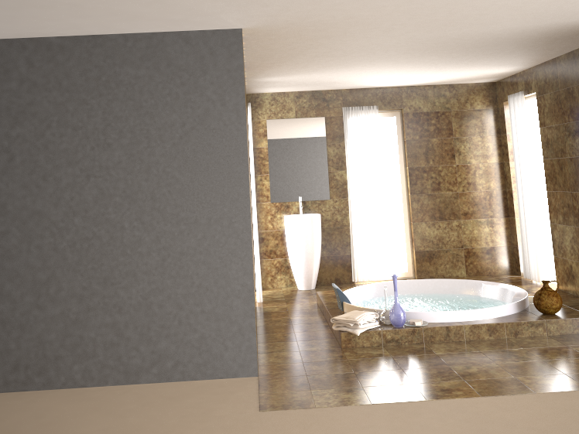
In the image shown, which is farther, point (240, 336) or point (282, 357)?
point (282, 357)

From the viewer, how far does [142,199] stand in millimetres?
4887

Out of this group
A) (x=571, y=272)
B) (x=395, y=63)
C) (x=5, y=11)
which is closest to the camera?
(x=5, y=11)

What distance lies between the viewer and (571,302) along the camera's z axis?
275 inches

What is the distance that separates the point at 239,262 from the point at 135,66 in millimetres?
1620

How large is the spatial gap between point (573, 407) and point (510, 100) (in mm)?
5039

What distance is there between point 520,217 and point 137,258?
528 cm

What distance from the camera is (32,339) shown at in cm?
490

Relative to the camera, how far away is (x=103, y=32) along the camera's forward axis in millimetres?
4754

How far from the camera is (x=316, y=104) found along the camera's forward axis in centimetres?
873

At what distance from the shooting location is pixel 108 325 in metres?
4.92

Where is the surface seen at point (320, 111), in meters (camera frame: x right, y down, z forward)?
(0.40, -1.39, 8.73)

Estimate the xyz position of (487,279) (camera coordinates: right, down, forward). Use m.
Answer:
(2.44, 0.74, 8.65)

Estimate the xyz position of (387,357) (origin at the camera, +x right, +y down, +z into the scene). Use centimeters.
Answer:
(73, 102, 532)

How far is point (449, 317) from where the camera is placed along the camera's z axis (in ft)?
19.1

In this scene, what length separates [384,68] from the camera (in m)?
7.17

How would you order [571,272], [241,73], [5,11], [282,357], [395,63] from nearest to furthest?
[5,11] → [241,73] → [282,357] → [395,63] → [571,272]

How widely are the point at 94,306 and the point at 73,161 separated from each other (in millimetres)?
1038

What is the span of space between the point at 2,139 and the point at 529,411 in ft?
12.7

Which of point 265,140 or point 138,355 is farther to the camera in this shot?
point 265,140

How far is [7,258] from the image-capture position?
4.86 m

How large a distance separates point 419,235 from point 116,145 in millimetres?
5049
